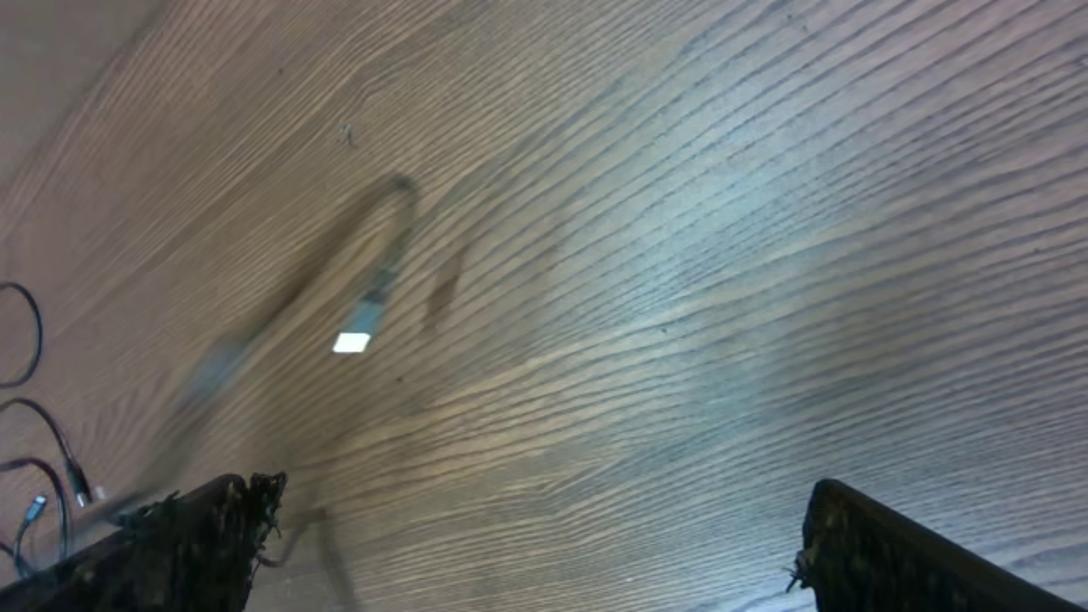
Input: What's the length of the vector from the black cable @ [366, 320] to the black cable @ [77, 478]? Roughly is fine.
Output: about 41 cm
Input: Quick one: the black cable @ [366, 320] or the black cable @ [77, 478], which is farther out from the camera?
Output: the black cable @ [77, 478]
